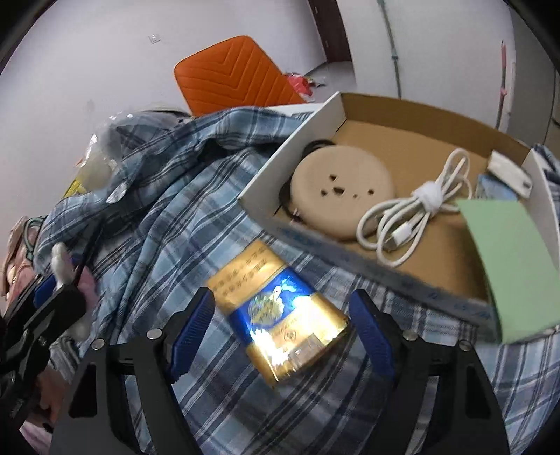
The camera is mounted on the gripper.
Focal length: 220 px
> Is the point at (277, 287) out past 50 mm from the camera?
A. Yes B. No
A. Yes
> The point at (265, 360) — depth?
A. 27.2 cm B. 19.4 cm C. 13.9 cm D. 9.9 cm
D. 9.9 cm
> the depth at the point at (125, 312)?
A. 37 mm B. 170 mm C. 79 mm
B. 170 mm
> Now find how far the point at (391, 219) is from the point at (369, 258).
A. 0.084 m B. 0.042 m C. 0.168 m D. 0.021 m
B. 0.042 m
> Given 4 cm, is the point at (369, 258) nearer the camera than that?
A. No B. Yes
A. No
